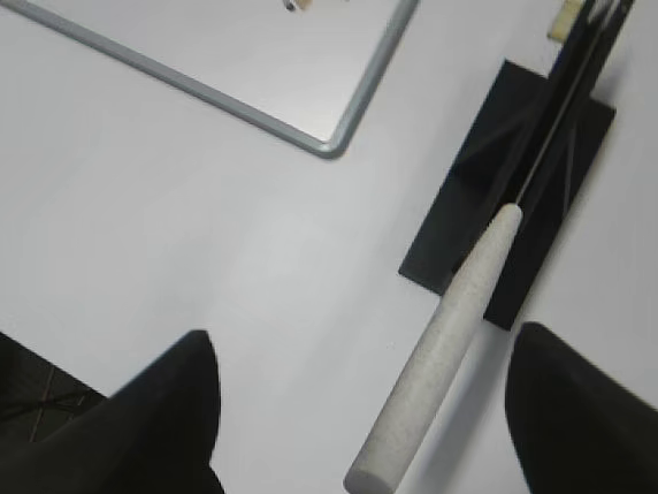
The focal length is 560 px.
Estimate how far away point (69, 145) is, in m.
0.396
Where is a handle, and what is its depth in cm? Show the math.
Position in the image: (374, 477)
Edges: (419, 342), (459, 364)
Size in pixels = √((459 − 419)² + (364 − 342)²) = 46 px
Real size ≈ 1.8 cm
Depth = focal length × real size / size in pixels = 560 × 1.8 / 46 = 21.9 cm
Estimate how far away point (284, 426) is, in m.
0.359
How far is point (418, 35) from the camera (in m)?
0.386
